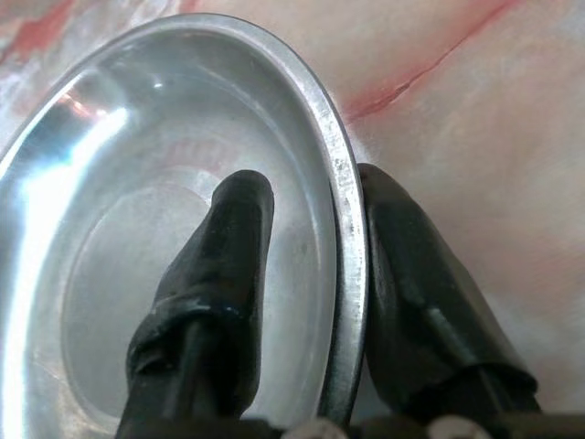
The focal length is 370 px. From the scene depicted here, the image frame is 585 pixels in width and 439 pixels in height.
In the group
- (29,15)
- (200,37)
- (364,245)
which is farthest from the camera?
(29,15)

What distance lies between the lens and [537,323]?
84mm

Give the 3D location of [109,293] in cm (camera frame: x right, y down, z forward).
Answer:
(-7.7, 3.3, 15.5)

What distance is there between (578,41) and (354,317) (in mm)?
100

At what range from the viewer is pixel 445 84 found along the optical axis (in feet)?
0.374

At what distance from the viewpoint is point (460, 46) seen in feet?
0.379

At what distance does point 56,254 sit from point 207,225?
0.139 meters

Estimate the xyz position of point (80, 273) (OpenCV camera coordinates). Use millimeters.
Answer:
(-100, 28, 175)

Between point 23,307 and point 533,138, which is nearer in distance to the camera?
point 533,138

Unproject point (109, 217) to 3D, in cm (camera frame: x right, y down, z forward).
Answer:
(-8.5, 0.1, 17.1)

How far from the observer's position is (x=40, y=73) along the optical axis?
252 mm

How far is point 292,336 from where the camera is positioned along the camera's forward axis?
10.3cm

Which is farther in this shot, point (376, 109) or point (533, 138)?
point (376, 109)

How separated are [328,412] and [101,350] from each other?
0.384ft

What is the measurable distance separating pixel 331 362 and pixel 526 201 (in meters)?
0.067

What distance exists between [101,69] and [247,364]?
5.51 inches

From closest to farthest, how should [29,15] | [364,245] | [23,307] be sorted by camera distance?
[364,245]
[23,307]
[29,15]

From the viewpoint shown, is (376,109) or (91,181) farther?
(91,181)

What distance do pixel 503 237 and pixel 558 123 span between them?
0.034 metres

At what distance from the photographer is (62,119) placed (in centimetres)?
16.2

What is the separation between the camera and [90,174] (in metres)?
0.178

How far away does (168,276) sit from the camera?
65mm

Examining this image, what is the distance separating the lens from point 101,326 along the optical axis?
150 millimetres
